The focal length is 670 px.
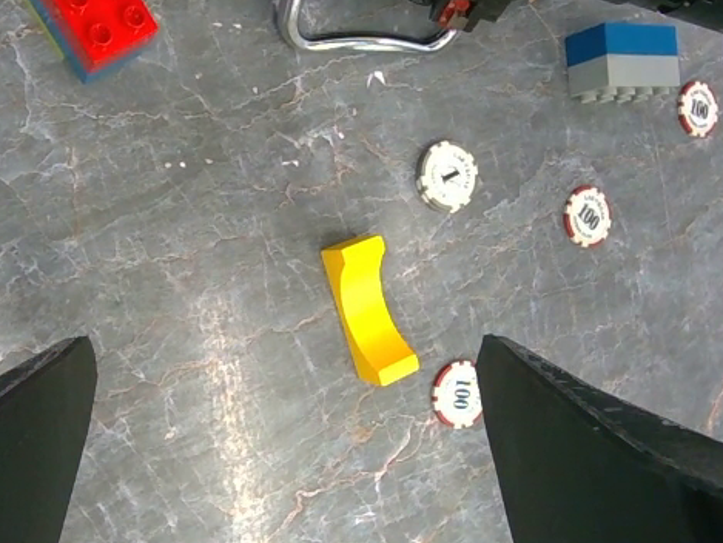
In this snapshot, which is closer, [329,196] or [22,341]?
[22,341]

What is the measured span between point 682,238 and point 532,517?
1.427 feet

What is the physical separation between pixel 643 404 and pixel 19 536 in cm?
45.9

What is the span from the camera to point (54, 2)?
0.826 feet

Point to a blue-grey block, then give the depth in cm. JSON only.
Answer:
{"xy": [622, 59], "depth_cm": 42.3}

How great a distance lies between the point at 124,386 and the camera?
0.309 meters

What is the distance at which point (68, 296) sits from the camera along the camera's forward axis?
0.296m

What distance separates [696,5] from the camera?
0.783 ft

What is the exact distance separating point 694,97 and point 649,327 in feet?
0.555

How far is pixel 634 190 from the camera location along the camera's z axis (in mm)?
477

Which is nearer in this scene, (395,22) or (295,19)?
(295,19)

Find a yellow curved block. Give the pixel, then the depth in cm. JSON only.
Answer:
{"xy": [369, 310], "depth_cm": 36.3}

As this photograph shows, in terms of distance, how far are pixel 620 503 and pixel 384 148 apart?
30.7 centimetres

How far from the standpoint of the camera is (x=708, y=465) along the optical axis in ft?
0.270

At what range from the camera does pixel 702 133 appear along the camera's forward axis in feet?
1.663

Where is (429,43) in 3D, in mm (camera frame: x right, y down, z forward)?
(37, -128, 382)

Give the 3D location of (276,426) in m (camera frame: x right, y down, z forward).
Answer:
(-0.045, 0.081, 0.348)

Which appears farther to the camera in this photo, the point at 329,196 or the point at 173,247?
the point at 329,196

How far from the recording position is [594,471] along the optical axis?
0.317 ft
